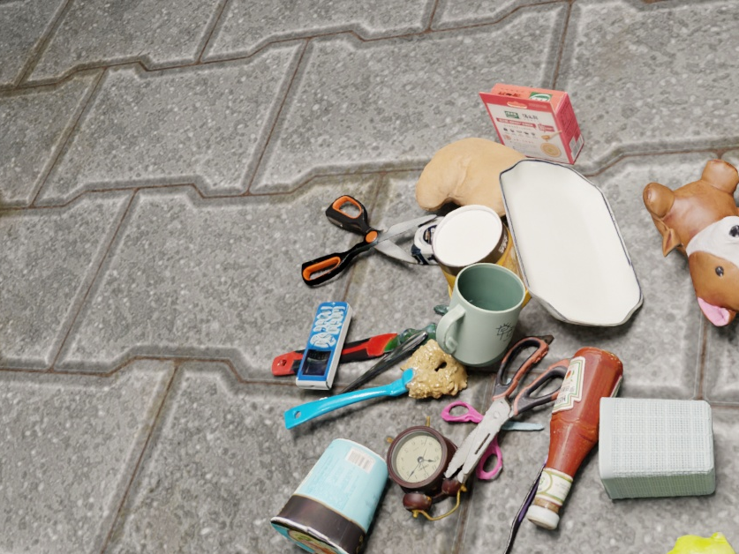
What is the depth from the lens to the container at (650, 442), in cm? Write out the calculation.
Edges: (598, 448), (713, 448)
Actual span parallel to the image plane ≈ 12.0 cm
Apparent span = 713 - 598 = 115 px
Focal length ≈ 810 px
Distance from the camera = focal length · actual span / apparent span = 810 · 12.0 / 115 = 84.5 cm
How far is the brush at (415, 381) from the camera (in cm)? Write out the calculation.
Edges: (284, 412), (467, 375)
Actual span parallel to the image plane ≈ 23.6 cm
Apparent span = √((467 - 284)² + (412 - 375)²) = 187 px
Distance from the camera = focal length · actual span / apparent span = 810 · 23.6 / 187 = 102.2 cm
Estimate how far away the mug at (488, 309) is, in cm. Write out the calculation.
Edges: (502, 266), (461, 363)
Actual span parallel to the image plane ≈ 12.5 cm
Apparent span = √((502 - 461)² + (363 - 266)²) = 105 px
Distance from the camera = focal length · actual span / apparent span = 810 · 12.5 / 105 = 96.4 cm
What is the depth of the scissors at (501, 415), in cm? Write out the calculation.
Edges: (537, 336), (460, 484)
Actual span parallel to the image plane ≈ 19.3 cm
Apparent span = √((537 - 460)² + (484 - 336)²) = 167 px
Distance from the camera = focal length · actual span / apparent span = 810 · 19.3 / 167 = 93.6 cm
